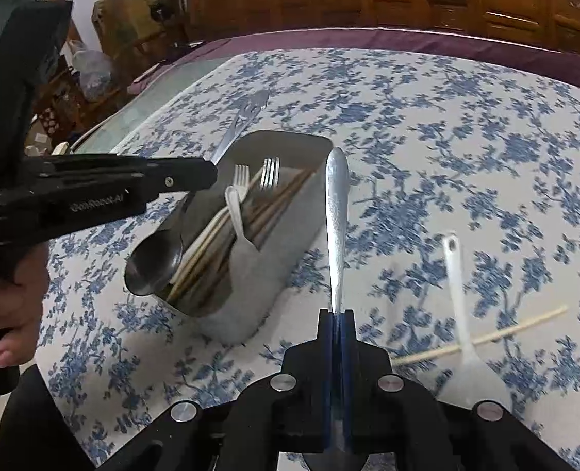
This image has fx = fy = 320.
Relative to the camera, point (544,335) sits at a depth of seventeen centimetres.
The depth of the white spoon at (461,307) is twenty-one centimetres.
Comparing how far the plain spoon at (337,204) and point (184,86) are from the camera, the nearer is the plain spoon at (337,204).
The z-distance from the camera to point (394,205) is twenty-nine centimetres.
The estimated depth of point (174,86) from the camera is seventy-six centimetres.
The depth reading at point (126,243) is thirty-eight centimetres.
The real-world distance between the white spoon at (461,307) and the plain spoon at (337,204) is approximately fourteen centimetres.
